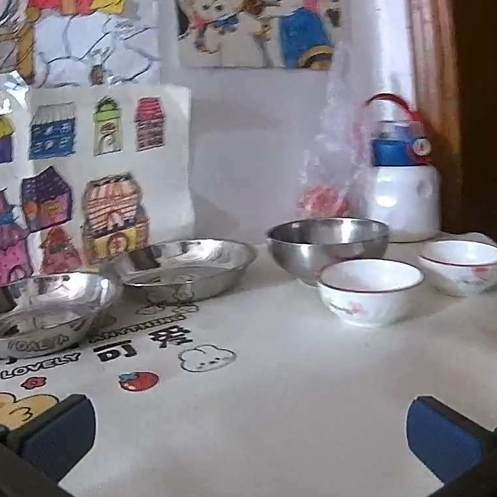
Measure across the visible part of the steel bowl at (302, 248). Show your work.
Real size ≈ 11.0 cm
Opposite edges: (271, 254), (386, 248)
Size in the image = sqrt((386 - 271)^2 + (254 - 248)^2) = 115 px
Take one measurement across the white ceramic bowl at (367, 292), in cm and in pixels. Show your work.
Real size ≈ 7.3 cm
Opposite edges: (319, 293), (413, 293)
Size in the image = 413 - 319 = 94 px
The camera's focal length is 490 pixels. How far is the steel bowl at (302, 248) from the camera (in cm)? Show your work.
Depth = focal length * real size / size in the image = 490 * 11.0 / 115 = 46.9 cm
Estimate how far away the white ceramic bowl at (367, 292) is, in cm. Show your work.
Depth = focal length * real size / size in the image = 490 * 7.3 / 94 = 38.1 cm
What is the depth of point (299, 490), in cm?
21.1
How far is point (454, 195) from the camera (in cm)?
64.9
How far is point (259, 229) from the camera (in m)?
0.652
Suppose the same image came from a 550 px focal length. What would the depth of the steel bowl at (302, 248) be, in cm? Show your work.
Depth = focal length * real size / size in the image = 550 * 11.0 / 115 = 52.6 cm
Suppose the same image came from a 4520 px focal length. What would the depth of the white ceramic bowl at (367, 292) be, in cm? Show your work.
Depth = focal length * real size / size in the image = 4520 * 7.3 / 94 = 351.0 cm
